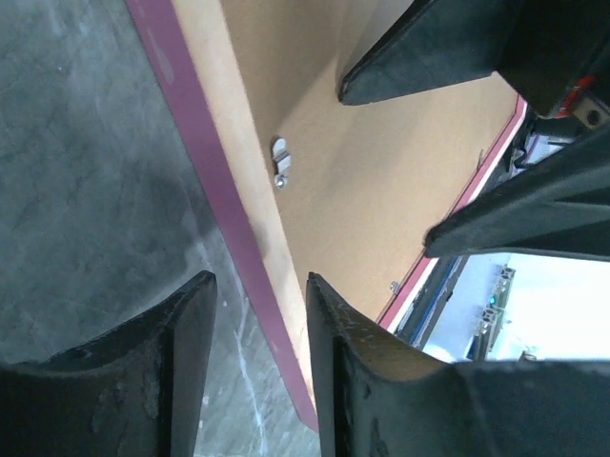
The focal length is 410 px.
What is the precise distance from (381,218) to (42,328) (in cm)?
20.4

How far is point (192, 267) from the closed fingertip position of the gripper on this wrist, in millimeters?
28

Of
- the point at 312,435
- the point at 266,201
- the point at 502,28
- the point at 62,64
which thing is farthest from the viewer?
the point at 312,435

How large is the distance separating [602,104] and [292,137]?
0.398ft

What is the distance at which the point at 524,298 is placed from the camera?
1196 mm

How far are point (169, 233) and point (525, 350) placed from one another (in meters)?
1.22

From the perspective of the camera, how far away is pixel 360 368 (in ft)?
0.22

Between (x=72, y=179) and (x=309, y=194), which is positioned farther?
(x=309, y=194)

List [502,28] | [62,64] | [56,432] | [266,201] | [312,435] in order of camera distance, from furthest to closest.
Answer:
1. [312,435]
2. [502,28]
3. [266,201]
4. [62,64]
5. [56,432]

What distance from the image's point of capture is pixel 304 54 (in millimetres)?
158

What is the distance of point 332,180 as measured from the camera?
0.20 m

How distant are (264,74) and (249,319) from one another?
11.3 centimetres

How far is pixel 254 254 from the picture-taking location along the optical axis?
16.0 cm

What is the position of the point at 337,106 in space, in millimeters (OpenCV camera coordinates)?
(15, -56, 189)

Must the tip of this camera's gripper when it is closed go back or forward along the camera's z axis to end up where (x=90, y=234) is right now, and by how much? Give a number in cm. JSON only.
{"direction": "back", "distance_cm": 3.1}

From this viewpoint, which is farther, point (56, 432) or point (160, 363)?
point (160, 363)

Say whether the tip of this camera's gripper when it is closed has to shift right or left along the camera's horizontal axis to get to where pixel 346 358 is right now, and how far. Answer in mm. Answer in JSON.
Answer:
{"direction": "right", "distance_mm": 24}

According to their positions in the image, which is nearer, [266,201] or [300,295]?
[266,201]

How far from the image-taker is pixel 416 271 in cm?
35.1

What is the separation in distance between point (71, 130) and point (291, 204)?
0.10m

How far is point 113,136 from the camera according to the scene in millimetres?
115

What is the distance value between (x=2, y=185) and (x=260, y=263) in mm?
90

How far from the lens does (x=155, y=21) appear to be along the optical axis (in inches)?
4.20

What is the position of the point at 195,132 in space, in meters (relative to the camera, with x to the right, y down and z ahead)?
(-0.034, -0.030, 0.128)

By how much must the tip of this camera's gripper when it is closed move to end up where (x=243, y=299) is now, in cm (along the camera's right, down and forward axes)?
(-1.2, 1.5, 4.1)

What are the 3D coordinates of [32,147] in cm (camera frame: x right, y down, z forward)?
(-6.8, -2.0, 9.8)

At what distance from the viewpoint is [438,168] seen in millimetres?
334
